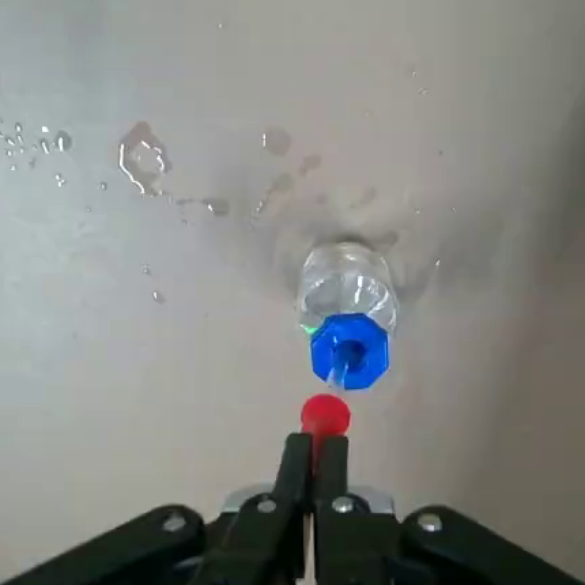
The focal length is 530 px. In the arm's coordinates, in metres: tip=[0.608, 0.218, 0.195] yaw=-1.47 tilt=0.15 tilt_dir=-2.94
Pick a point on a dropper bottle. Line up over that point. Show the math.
Dropper bottle: at (347, 304)
Where the gripper would land: (327, 348)
Gap right in the image: about 0.009 m
Gap up in the image: about 0.008 m
Image right, in the arm's axes = (cos(yaw), sin(yaw)) = (cos(-1.47), sin(-1.47)) = (0.101, -0.995)
Image up, in the arm's axes = (-sin(yaw), cos(yaw)) = (0.995, 0.101)
Move = gap right * image right + gap up * image up = 0.009 * (0.101, -0.995) + 0.008 * (0.995, 0.101) = (0.009, -0.008) m
Target = tip + move = (0.608, 0.218) + (0.009, -0.008) = (0.617, 0.210) m
Length of the move = sqrt(0.009^2 + (-0.008)^2) = 0.012 m
Lined up before moving (within 0.02 m)? 0.012 < 0.02, so yes
